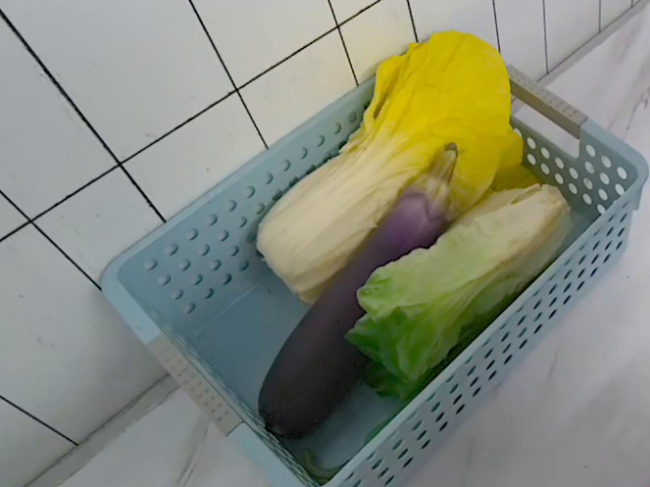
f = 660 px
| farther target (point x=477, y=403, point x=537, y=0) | Point x=537, y=0 |
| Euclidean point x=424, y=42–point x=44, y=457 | 15 inches |
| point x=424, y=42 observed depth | 20 inches |
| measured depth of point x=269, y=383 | 17 inches |
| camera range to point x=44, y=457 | 20 inches |
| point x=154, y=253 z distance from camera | 19 inches |
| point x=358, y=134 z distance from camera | 19 inches |
